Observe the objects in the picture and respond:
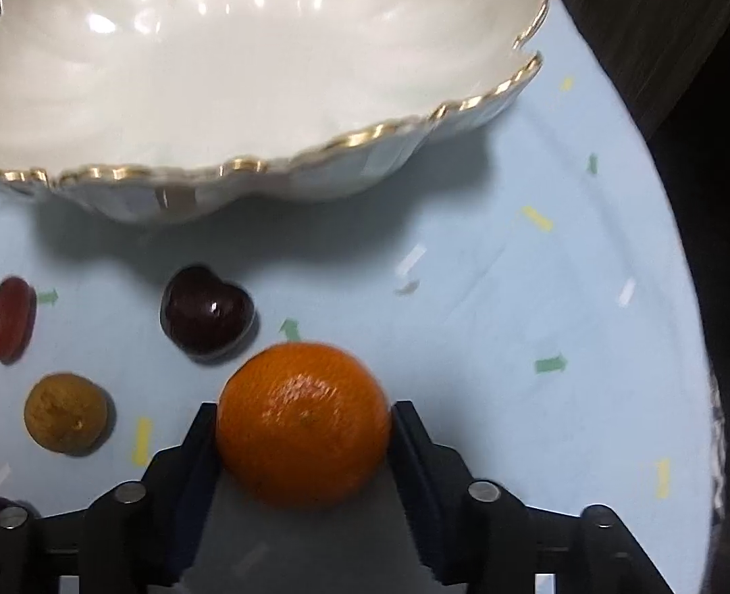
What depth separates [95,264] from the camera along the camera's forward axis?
13.5 centimetres

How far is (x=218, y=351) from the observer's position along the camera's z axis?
0.12 m

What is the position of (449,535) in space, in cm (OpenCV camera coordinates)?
(1.8, 4.5, 7.0)

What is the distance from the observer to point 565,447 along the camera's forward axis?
0.13 m

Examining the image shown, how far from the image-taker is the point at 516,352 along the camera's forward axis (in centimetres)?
14.0

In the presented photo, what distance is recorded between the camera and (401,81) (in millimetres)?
177

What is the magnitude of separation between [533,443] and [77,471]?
153 mm

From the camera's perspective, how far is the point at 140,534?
0.203 feet

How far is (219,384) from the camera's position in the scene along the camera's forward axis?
12.5 cm

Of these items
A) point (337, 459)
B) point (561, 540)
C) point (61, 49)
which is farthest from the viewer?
point (61, 49)

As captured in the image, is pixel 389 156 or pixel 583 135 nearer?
pixel 389 156

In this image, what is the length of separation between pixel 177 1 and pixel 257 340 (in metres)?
0.23

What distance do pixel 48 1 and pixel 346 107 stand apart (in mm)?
201

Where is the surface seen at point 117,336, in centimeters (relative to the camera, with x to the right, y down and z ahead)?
(-8.5, 1.4, 12.6)

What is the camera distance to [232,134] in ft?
0.52

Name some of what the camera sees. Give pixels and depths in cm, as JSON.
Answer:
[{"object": "scalloped white bowl", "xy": [43, 62], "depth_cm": 15.1}]

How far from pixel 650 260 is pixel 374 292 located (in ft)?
0.44

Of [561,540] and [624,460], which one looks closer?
[561,540]
